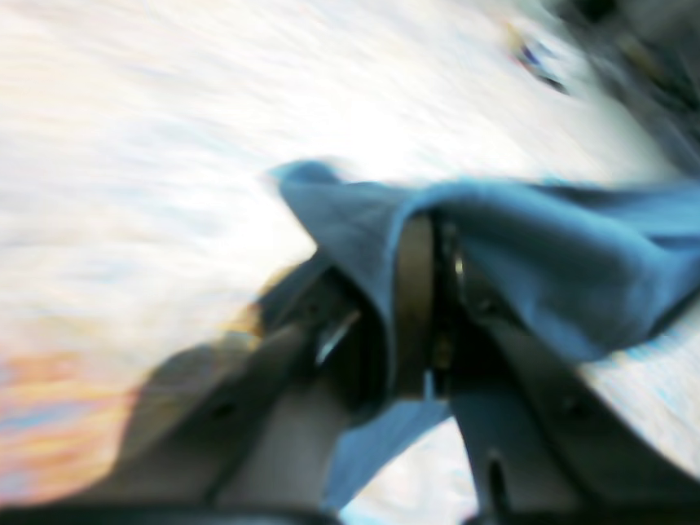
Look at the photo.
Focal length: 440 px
Say the depth of the surface at (489, 337).
=> 7.6 centimeters.
quick q: the surface at (595, 158) under 40 centimeters from the cam? Return a boolean.
=> False
Where along the depth axis is the surface at (450, 134), counting from the camera?
=> 50.7 centimeters.
How far is the surface at (147, 123) from me, looking through this camera?
=> 31.6 centimeters.
Estimate the distance that separates the surface at (484, 66) and the surface at (440, 381).
=> 66.1 centimeters.
Which is farther out, the surface at (100, 427) or the surface at (440, 381)?
=> The surface at (100, 427).
how far away is the surface at (484, 66) from the camera in this shot
=> 64.7 centimeters.
Can you estimate how far the surface at (100, 427) is from the surface at (450, 134)?
=> 43.1 centimeters.
